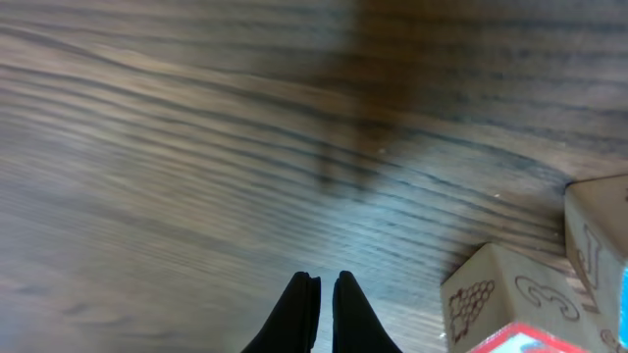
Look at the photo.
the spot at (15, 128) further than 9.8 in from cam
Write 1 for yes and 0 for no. 0
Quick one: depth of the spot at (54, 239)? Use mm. 169 mm.
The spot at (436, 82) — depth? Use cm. 8.4 cm.
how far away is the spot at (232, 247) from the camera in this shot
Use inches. 5.4 in.
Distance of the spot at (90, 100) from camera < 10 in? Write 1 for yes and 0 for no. 1
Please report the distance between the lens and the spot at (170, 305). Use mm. 176 mm.
